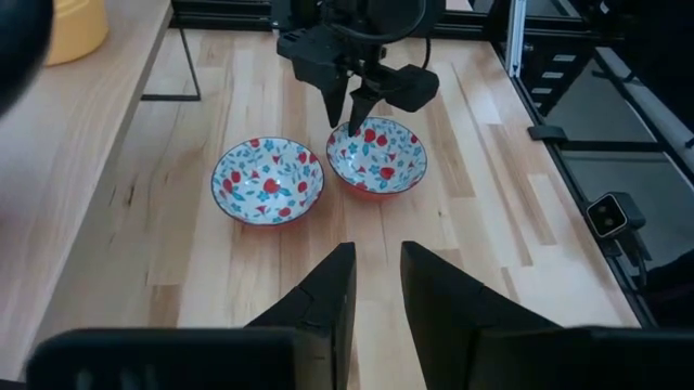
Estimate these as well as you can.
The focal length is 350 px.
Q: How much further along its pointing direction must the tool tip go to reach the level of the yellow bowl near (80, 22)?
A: Roughly 23.9 centimetres.
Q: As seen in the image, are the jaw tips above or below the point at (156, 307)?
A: Above.
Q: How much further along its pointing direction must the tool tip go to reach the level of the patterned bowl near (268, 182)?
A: Roughly 31.5 centimetres.
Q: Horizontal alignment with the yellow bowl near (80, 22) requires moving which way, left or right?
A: Left.
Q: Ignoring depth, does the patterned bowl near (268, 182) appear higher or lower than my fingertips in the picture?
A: Higher.
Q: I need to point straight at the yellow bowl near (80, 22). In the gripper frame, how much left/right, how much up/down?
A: Left 24.4 centimetres, up 9.7 centimetres.
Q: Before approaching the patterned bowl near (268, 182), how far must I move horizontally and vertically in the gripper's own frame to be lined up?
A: Left 11.1 centimetres, down 7.3 centimetres.
